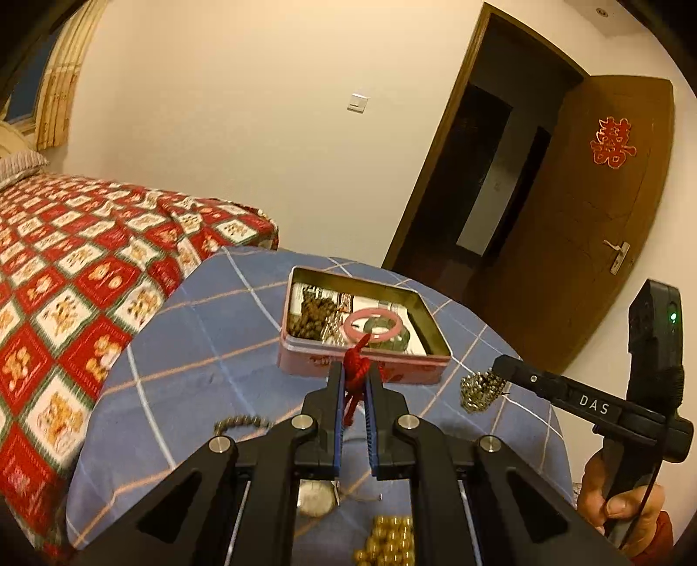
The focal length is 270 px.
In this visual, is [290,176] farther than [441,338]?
Yes

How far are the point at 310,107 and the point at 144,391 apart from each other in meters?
1.43

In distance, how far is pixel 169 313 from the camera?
25.6 cm

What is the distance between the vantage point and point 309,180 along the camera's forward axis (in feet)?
4.36

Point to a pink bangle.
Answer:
(372, 325)

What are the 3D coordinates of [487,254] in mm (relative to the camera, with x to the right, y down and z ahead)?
(1765, -587, 3136)

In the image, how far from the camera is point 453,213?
9.481ft

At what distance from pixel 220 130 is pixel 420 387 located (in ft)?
5.22

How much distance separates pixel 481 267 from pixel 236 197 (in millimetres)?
2962

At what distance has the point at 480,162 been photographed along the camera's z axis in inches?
99.44

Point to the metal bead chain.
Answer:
(481,389)

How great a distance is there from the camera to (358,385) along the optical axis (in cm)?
11.3

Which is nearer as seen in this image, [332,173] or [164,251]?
[164,251]

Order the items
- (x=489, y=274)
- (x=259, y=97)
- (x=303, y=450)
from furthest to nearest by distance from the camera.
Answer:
(x=489, y=274) > (x=259, y=97) > (x=303, y=450)

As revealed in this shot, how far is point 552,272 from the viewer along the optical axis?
1128 millimetres

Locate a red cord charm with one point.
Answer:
(355, 370)

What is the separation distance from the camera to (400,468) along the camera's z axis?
64 mm

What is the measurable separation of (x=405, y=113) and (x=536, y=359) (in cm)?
142.3

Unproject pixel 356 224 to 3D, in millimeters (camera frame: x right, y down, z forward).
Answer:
(32, -421, 1462)

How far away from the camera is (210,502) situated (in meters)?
0.04
